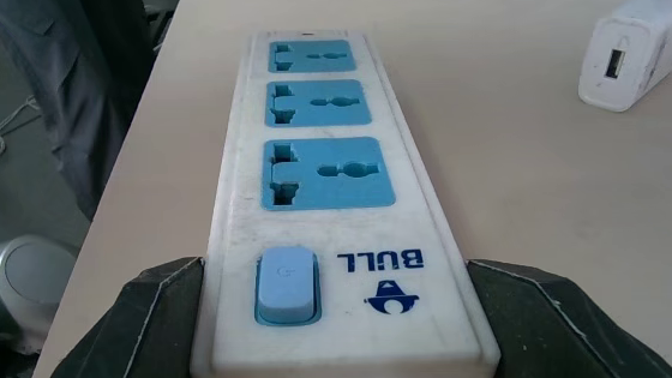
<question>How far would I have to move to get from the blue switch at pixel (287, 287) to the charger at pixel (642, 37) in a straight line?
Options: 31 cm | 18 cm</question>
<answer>18 cm</answer>
